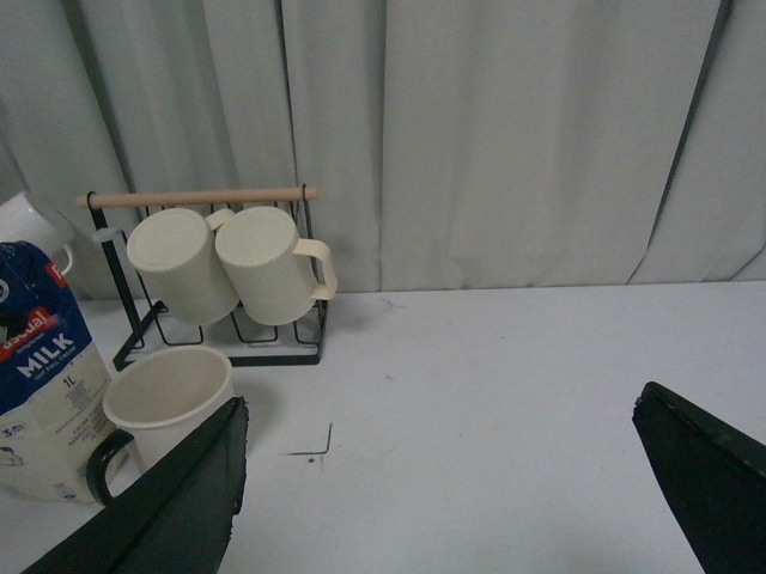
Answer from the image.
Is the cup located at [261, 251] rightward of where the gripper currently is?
No
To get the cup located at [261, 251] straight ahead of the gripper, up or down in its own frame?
Down
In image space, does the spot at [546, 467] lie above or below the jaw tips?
Below
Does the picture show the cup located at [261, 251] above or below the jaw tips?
Above
